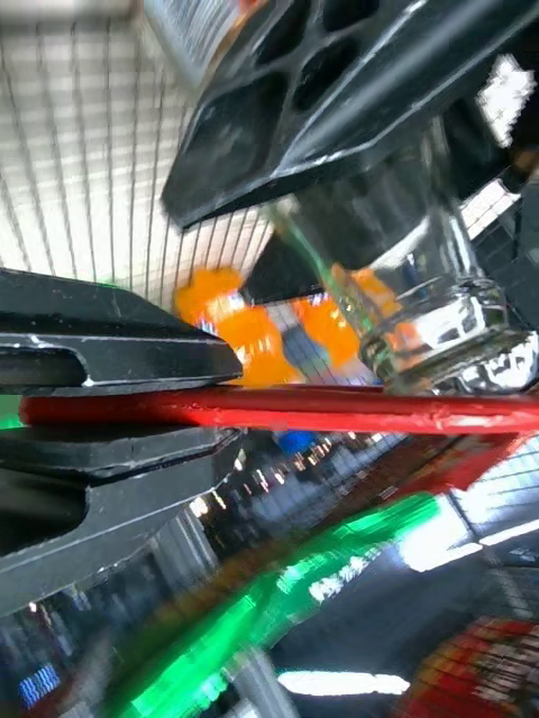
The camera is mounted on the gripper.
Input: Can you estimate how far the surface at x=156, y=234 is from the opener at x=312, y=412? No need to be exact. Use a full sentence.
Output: As the crow flies, the opener at x=312, y=412 to the surface at x=156, y=234 is 27 centimeters.
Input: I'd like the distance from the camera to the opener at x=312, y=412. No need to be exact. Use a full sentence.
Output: The depth of the opener at x=312, y=412 is 7 centimeters.
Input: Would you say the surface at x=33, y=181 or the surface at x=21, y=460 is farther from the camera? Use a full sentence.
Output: Between the surface at x=33, y=181 and the surface at x=21, y=460, the more distant from the lens is the surface at x=33, y=181.
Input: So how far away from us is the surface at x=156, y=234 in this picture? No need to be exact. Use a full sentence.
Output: By my estimate, the surface at x=156, y=234 is 30 centimeters from the camera.
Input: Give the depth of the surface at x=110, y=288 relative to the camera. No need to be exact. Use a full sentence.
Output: The surface at x=110, y=288 appears at a camera distance of 7 centimeters.
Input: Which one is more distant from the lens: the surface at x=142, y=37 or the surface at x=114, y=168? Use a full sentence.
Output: In terms of distance to the camera, between the surface at x=142, y=37 and the surface at x=114, y=168 the larger belongs to the surface at x=114, y=168.
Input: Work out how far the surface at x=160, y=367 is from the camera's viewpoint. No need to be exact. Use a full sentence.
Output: The surface at x=160, y=367 is at a depth of 7 centimeters.
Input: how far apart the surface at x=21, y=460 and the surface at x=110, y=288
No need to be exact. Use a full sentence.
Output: The 3D distance between the surface at x=21, y=460 and the surface at x=110, y=288 comes to 3 centimeters.
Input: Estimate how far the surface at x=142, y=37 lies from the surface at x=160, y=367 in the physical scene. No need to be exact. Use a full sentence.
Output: distance from the surface at x=160, y=367 to the surface at x=142, y=37 is roughly 17 centimeters
